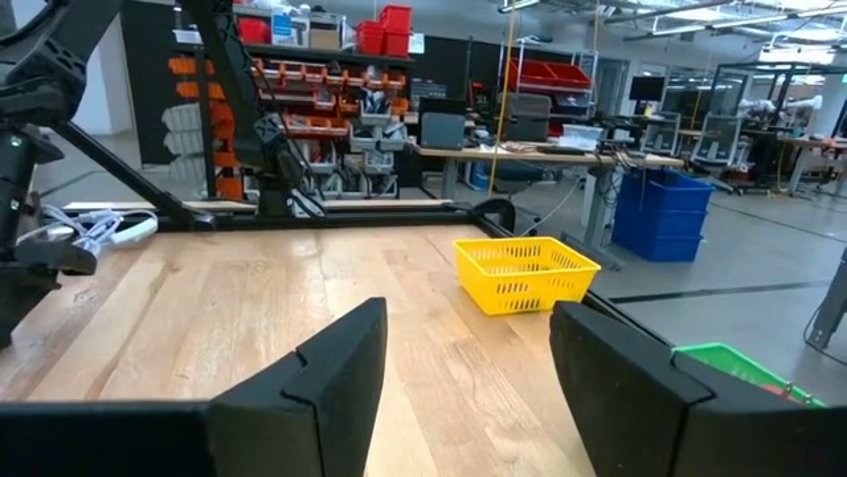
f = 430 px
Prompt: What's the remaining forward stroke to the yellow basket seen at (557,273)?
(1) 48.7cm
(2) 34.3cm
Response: (2)

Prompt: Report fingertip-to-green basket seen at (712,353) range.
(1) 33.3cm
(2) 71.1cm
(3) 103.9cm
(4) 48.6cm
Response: (1)

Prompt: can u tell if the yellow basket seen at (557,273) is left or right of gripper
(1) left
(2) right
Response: (2)

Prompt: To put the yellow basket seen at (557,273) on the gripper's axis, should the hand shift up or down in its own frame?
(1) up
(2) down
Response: (2)

